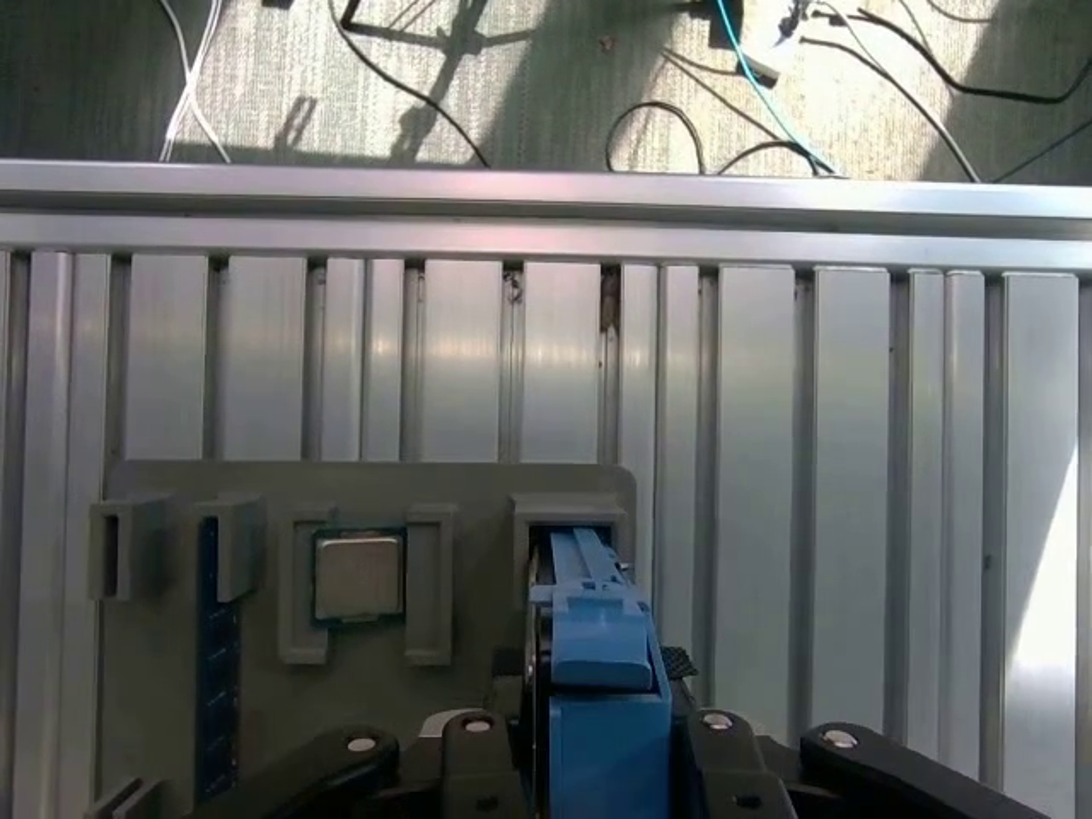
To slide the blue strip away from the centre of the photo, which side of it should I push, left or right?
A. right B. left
A. right
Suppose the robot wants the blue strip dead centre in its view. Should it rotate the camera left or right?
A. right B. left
B. left
